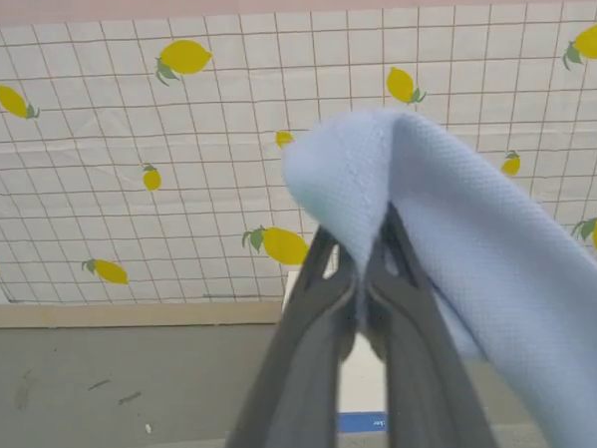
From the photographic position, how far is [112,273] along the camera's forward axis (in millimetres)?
966

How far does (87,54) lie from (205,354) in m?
0.586

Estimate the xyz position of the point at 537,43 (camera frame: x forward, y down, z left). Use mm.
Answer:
(642, -257, -340)

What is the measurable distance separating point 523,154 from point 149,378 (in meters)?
0.786

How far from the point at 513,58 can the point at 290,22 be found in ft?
1.065

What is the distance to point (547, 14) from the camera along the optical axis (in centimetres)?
61.9

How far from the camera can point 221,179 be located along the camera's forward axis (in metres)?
0.816

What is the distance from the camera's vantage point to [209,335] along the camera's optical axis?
1.022 meters

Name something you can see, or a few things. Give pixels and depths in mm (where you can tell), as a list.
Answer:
- garment (554, 290)
- lemon-patterned panel (245, 127): 756 mm

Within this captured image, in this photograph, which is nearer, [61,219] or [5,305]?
[61,219]

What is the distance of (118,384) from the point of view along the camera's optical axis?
0.963m

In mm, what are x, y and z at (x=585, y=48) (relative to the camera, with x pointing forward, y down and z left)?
(640, -252, -412)

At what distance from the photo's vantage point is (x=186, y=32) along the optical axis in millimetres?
675

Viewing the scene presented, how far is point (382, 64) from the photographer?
0.681 metres

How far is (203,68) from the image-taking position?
705mm

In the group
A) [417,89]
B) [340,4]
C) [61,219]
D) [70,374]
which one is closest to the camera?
[340,4]

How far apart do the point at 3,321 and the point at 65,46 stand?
65.2cm

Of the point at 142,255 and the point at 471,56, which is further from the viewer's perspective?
the point at 142,255
